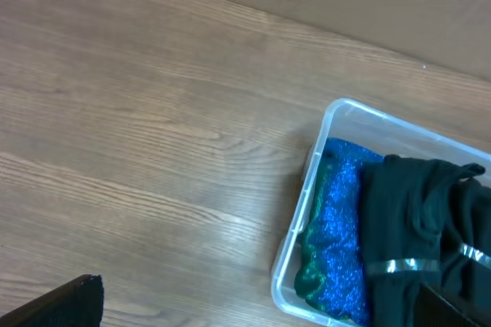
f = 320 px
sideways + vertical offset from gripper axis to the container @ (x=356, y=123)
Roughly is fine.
14 cm right, 6 cm down
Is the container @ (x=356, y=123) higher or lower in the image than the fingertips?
Higher
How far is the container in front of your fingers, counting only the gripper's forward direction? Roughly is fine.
Approximately 37 cm
